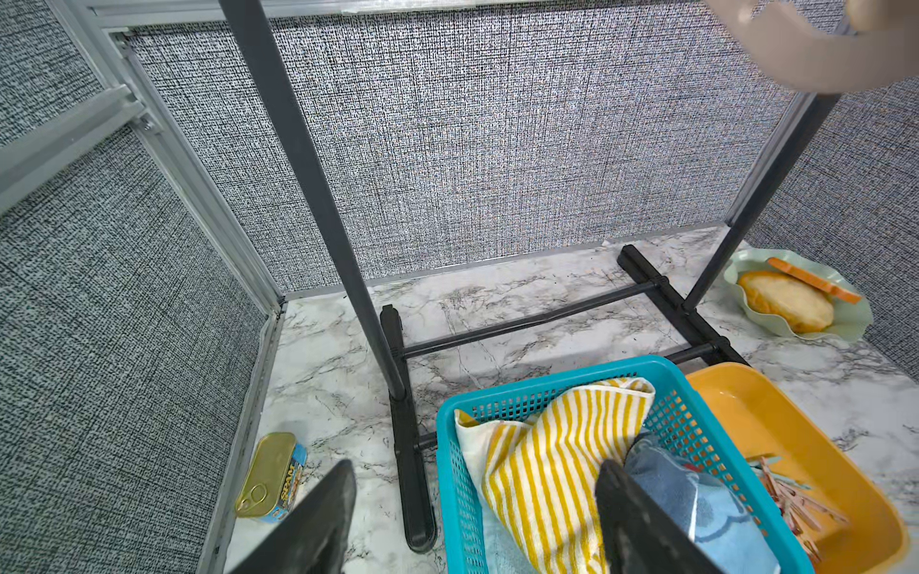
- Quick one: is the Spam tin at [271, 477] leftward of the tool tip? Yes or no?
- yes
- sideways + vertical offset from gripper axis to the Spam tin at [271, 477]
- 25.7 cm to the left, 30.0 cm down
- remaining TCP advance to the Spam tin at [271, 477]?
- 20.7 cm
